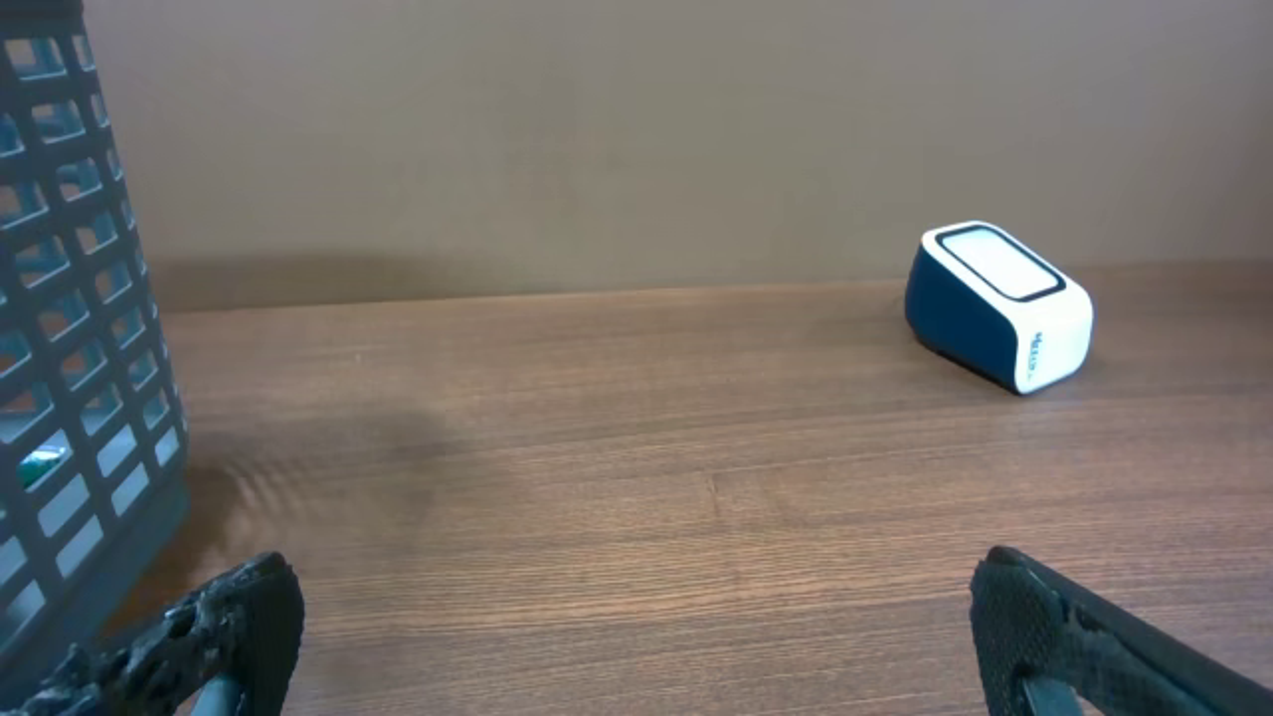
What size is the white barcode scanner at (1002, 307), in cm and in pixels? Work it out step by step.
Actual size ~ 13.7 cm
Endpoints: (914, 263), (1086, 349)
Size in the image = sqrt((1086 - 914)**2 + (349 - 263)**2) = 192 px
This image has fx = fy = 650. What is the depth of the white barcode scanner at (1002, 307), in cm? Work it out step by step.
Depth = focal length * actual size / size in the image = 650 * 13.7 / 192 = 46.4 cm
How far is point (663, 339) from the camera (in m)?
0.544
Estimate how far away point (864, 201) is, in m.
0.622
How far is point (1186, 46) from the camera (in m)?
0.571
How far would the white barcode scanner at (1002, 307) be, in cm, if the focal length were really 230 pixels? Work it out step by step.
Depth = focal length * actual size / size in the image = 230 * 13.7 / 192 = 16.4 cm
